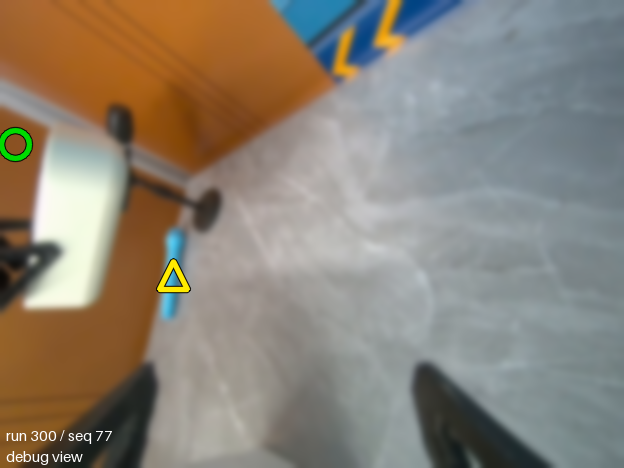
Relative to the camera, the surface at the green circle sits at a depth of 56.4 cm.
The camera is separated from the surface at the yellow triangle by 67.4 cm.
